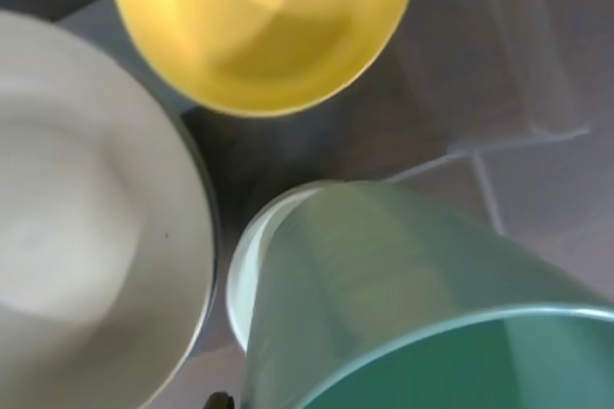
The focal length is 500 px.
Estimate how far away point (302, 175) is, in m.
0.278
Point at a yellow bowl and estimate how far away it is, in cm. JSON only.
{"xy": [258, 34], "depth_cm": 23.6}
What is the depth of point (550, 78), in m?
0.260
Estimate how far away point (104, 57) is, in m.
0.204
